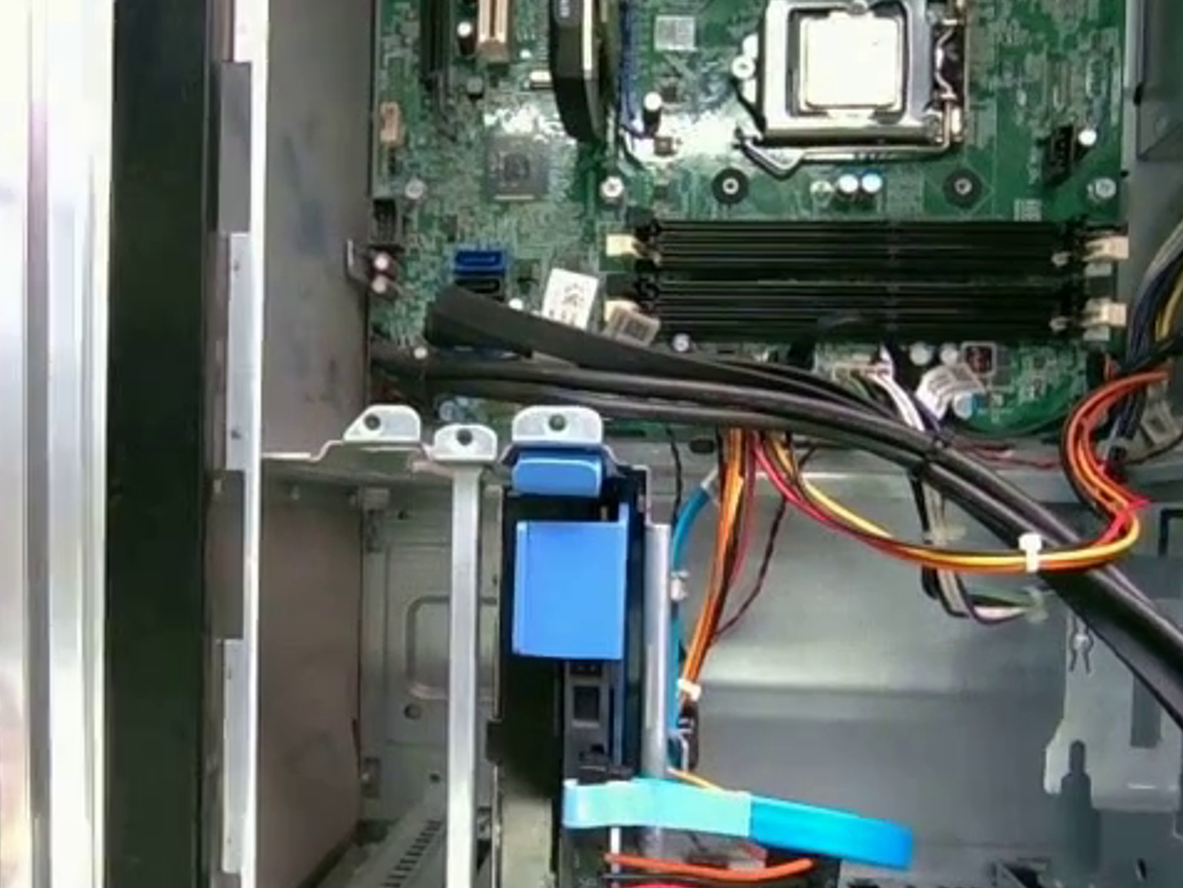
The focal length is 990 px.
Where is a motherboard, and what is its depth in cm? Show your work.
Pixel: (838, 155)
Edges: (374, 181), (1122, 188)
Size in pixels = √((1122 − 374)² + (188 − 181)²) = 748 px
Real size ≈ 24.5 cm
Distance = focal length × real size ÷ size in pixels = 990 × 24.5 ÷ 748 = 32.4 cm
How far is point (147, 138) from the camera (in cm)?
17.8
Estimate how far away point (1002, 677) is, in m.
0.337
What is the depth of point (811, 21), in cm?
31.8
